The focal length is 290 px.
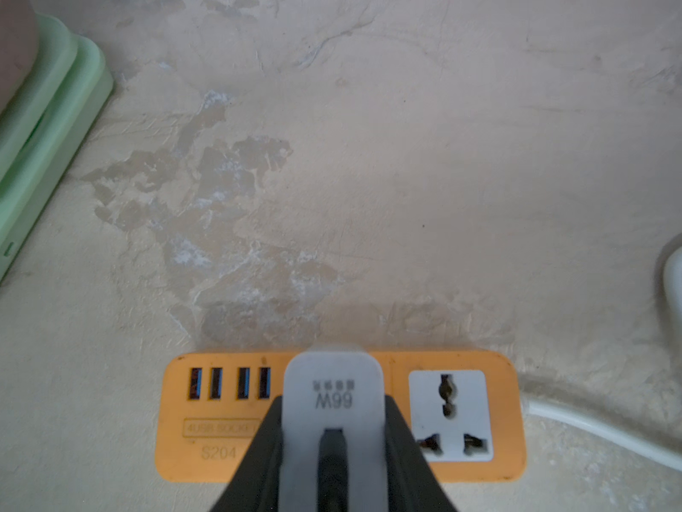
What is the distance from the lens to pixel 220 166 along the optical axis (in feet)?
0.61

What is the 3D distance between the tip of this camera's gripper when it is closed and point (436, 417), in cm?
5.8

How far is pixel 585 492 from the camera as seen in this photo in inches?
5.88

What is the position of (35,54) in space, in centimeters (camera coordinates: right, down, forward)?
(-16.6, -10.2, 15.2)

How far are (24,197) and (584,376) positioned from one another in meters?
0.33

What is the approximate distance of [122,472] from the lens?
0.493 feet

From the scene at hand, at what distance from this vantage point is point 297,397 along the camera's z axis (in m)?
0.08

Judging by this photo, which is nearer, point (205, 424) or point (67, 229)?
point (205, 424)

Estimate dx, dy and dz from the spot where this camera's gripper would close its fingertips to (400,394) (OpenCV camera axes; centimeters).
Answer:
(2.8, 0.9, 3.6)

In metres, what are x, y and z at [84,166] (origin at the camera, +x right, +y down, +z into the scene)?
(-0.170, -0.055, 0.187)

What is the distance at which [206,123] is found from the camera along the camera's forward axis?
0.636ft

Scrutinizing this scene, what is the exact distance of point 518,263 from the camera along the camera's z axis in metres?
0.17

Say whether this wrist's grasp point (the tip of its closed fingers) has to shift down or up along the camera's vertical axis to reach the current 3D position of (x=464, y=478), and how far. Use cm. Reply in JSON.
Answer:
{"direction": "down", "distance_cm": 3.9}

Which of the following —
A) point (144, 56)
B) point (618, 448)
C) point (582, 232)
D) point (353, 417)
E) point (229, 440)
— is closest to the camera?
point (353, 417)

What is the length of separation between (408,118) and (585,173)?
0.12 metres

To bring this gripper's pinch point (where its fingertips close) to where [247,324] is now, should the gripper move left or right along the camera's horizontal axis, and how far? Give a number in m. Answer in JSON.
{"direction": "left", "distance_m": 0.054}

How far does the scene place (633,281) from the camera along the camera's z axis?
0.17 metres

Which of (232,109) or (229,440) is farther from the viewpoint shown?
(232,109)

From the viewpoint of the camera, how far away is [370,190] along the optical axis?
183mm

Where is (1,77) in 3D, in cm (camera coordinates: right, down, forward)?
(-16.9, -8.2, 13.9)

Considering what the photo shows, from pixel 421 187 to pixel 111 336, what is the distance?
0.667 feet

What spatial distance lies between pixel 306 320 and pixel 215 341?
0.05m

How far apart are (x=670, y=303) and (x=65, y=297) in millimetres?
355

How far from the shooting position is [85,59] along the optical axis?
175 millimetres

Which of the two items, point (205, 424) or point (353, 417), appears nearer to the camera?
point (353, 417)

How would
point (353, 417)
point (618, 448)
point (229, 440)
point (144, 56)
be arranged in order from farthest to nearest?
point (144, 56), point (618, 448), point (229, 440), point (353, 417)

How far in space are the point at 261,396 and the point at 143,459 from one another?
0.08 m
